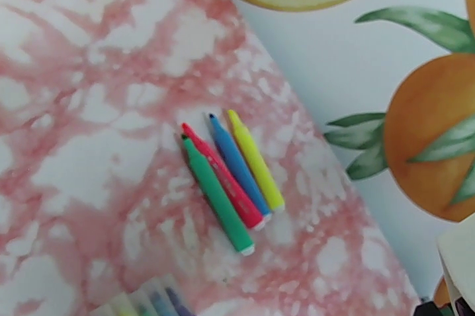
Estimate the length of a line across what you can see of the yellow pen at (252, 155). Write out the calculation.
Actual size ≈ 12.2 cm
Opposite edges: (229, 110), (280, 210)
Size in the image = sqrt((280 - 229)^2 + (210 - 110)^2) = 112 px
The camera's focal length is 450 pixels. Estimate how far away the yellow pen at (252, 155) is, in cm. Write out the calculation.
Distance = focal length * actual size / size in the image = 450 * 12.2 / 112 = 49.0 cm
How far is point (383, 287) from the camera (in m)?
0.605
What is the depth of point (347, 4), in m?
0.610
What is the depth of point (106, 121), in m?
0.342
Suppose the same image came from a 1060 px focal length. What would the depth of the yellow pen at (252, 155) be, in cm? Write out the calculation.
Distance = focal length * actual size / size in the image = 1060 * 12.2 / 112 = 115.5 cm
